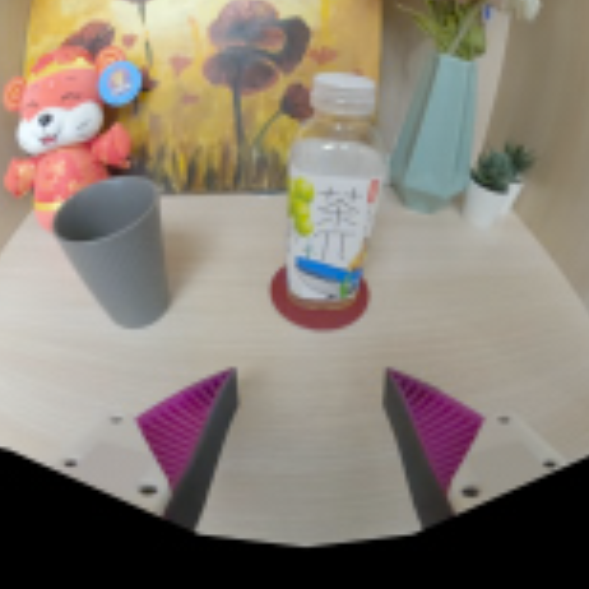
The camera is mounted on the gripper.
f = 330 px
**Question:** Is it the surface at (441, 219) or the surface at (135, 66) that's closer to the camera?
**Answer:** the surface at (135, 66)

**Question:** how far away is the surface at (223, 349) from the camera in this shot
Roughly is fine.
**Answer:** ~26 centimeters

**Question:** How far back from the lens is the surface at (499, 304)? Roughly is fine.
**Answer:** ~30 centimeters

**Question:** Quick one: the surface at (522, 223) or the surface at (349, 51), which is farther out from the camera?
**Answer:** the surface at (522, 223)

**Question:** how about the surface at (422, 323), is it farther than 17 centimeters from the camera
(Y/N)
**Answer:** Y

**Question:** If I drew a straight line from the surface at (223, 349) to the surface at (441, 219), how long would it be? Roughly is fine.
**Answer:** ~31 centimeters

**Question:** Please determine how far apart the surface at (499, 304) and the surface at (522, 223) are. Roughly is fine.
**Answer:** ~20 centimeters

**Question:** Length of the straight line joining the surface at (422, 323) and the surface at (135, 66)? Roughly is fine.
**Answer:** ~40 centimeters

